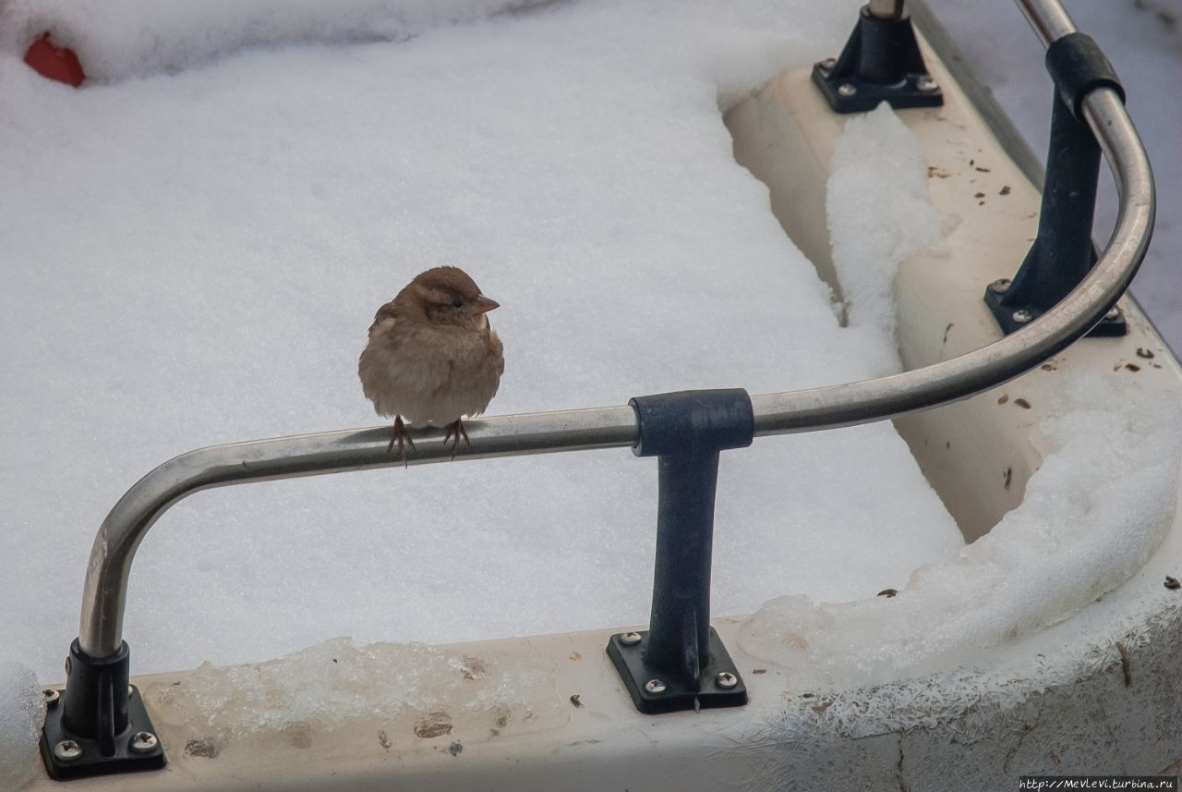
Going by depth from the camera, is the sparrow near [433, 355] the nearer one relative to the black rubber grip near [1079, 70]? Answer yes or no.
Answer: Yes
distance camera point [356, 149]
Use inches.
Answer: 71.0 in
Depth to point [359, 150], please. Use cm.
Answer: 180.3 cm
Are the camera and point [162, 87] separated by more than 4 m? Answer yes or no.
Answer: No
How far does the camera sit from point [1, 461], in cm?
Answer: 152.3 cm
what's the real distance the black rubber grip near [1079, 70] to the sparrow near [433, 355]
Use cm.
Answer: 47.3 cm
